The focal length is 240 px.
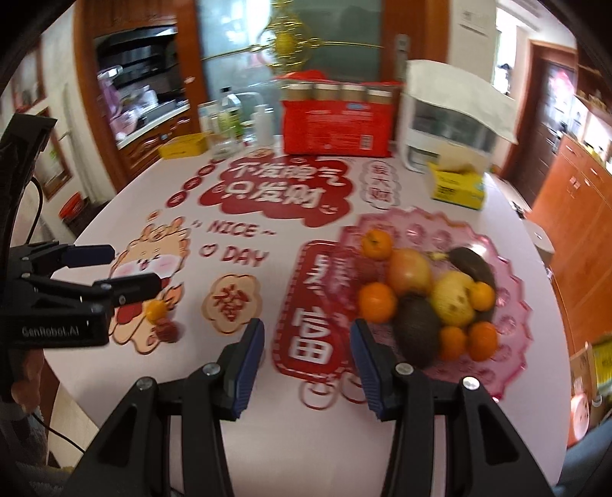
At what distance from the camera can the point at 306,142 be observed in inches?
21.25

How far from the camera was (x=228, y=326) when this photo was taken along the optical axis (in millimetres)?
275

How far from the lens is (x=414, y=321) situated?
0.712ft

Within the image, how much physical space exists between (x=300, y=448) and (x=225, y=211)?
40.6cm

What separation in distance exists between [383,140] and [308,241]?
1.259 ft

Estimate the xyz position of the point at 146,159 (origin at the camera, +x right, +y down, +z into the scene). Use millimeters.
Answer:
(-1119, -723, 1229)

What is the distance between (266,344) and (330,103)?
0.53 meters

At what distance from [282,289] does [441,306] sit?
0.663 ft

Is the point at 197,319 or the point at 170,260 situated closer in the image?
the point at 197,319

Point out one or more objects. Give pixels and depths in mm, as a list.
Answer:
- yellow fruit [453,298]: 221 mm
- round table [267,440]: 187 mm
- yellow tray [183,145]: 612 mm
- apple [408,270]: 242 mm
- yellow tissue box [456,185]: 402 mm
- white appliance [451,122]: 400 mm

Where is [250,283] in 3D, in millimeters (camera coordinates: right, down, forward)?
(-78, 29, 316)

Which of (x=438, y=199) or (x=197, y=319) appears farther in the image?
(x=438, y=199)

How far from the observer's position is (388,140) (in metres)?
0.54

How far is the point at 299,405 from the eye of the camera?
213 mm

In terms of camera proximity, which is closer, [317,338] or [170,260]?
[317,338]

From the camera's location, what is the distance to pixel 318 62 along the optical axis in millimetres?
512

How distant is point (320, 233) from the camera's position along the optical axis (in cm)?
37.7

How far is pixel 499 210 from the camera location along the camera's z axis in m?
0.43
